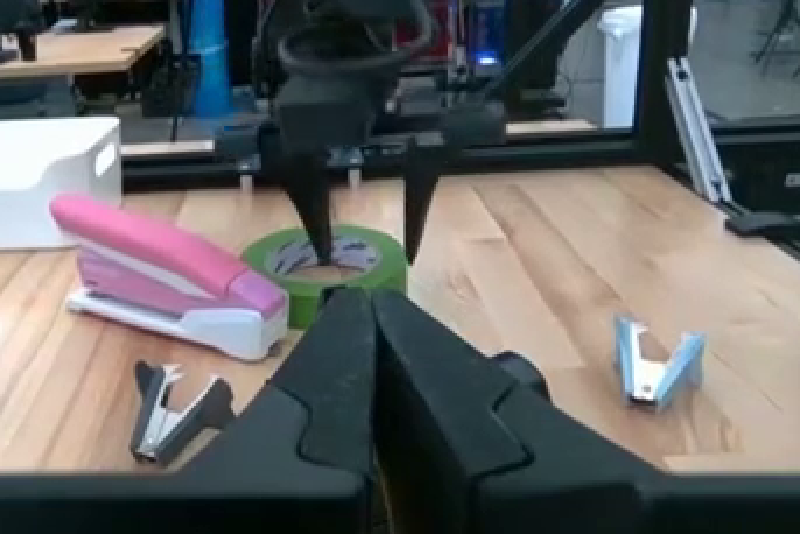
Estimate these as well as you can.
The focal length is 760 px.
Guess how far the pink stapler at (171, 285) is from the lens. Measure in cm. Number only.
47.3
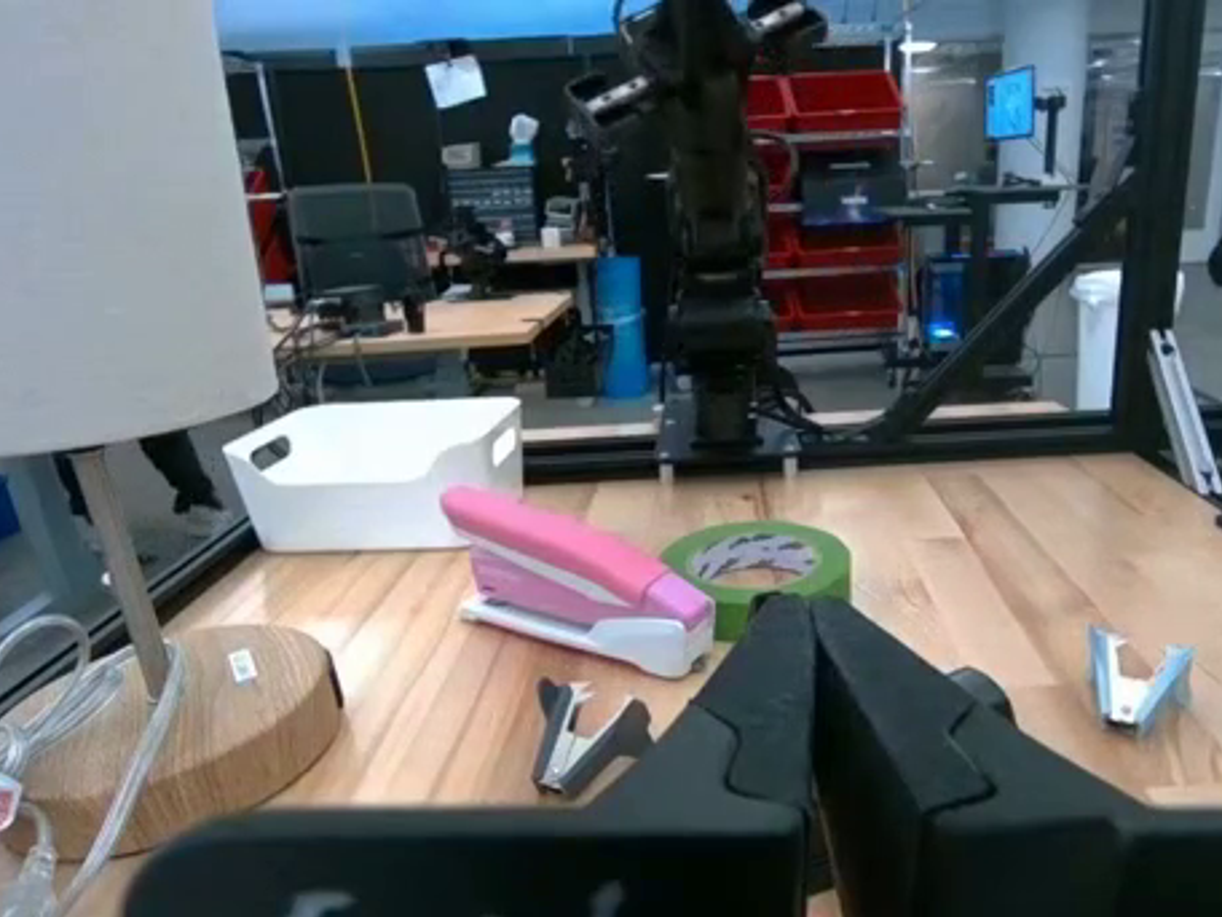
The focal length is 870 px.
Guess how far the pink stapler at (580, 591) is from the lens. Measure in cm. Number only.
47.3
